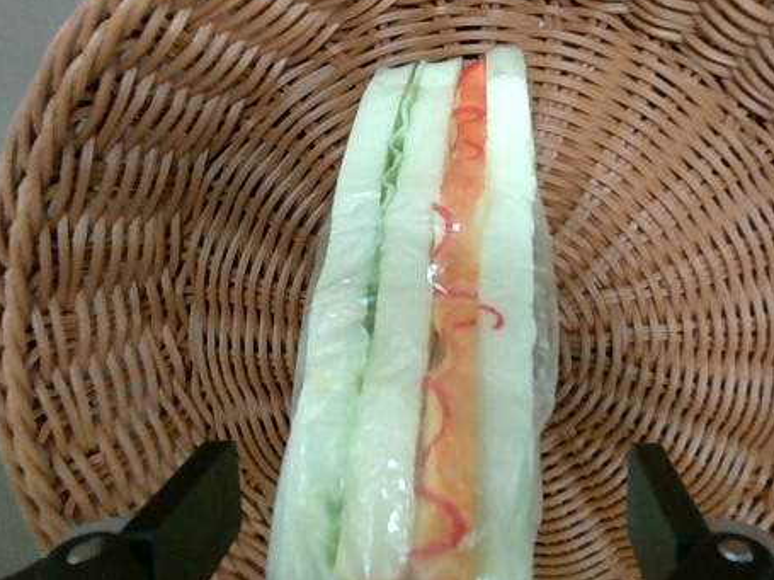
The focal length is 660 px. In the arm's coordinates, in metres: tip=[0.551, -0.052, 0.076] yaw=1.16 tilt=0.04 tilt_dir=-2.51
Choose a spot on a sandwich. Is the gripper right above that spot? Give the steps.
Sandwich: pixel (424, 386)
Going straight down, the gripper lands at: (438, 453)
Gap right in the image ≈ 0.001 m
Gap up in the image ≈ 0.029 m
Image right, in the arm's axes = (cos(yaw), sin(yaw)) = (cos(1.16), sin(1.16)) = (0.399, 0.917)
Image up, in the arm's axes = (-sin(yaw), cos(yaw)) = (-0.917, 0.399)
Move = gap right × image right + gap up × image up = 0.001 × (0.399, 0.917) + 0.029 × (-0.917, 0.399) = (-0.026, 0.012) m
Target = tip + move = (0.551, -0.052) + (-0.026, 0.012) = (0.525, -0.040) m
Distance to move = √((-0.026)² + 0.012²) = 0.029 m
Lined up (within 0.02 m)? 0.029 ≥ 0.02, so no
